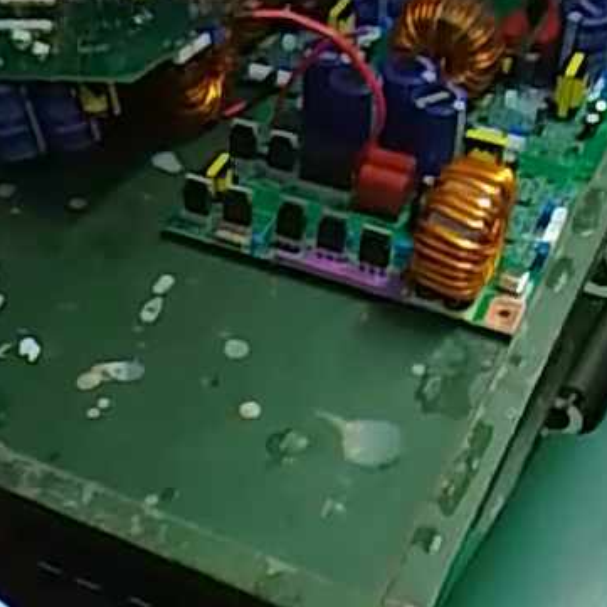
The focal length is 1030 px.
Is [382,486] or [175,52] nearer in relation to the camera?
[382,486]

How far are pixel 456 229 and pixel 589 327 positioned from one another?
20.6cm

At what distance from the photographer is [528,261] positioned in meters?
0.541

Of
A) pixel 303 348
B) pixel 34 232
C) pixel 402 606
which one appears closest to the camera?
pixel 402 606

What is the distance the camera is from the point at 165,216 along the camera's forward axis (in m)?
0.565

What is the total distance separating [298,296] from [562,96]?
21.7 cm

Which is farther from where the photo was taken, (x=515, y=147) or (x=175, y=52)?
(x=515, y=147)

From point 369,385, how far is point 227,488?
3.44 inches

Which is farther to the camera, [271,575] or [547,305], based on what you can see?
[547,305]

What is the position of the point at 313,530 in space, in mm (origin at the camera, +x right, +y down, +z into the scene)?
(4, 97, 432)

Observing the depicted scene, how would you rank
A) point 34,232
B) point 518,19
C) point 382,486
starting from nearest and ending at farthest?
point 382,486 → point 34,232 → point 518,19

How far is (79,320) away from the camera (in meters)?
0.525

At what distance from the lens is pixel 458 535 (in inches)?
16.75

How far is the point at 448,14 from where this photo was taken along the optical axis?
598mm

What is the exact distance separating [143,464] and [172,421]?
31 mm

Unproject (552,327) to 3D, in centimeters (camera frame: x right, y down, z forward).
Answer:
(12.3, 1.2, 50.8)

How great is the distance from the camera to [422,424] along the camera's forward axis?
472mm

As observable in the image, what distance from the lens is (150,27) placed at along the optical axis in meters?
0.581

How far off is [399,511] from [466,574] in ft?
0.139

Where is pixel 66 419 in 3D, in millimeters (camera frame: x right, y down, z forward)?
(-112, 55, 486)

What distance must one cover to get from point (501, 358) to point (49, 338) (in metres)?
0.224

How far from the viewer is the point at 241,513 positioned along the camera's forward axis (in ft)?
1.443

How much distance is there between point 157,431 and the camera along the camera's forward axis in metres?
0.478
